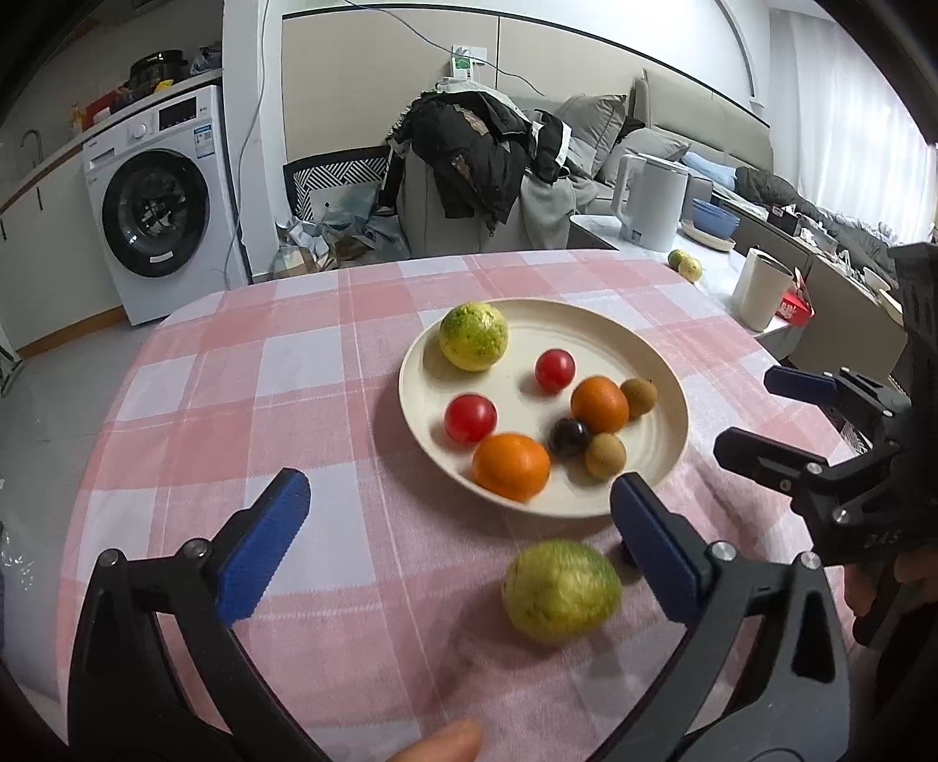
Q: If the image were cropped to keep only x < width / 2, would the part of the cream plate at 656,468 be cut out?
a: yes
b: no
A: a
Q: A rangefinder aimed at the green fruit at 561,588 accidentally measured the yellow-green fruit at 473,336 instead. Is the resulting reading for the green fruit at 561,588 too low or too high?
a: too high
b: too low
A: a
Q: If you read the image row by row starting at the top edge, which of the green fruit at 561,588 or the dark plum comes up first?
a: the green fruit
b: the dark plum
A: b
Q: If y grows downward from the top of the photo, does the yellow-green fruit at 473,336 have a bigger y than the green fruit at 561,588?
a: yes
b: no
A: b
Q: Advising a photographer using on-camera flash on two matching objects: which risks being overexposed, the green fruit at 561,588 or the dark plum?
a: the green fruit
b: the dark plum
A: a
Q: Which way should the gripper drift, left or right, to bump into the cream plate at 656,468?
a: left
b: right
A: b
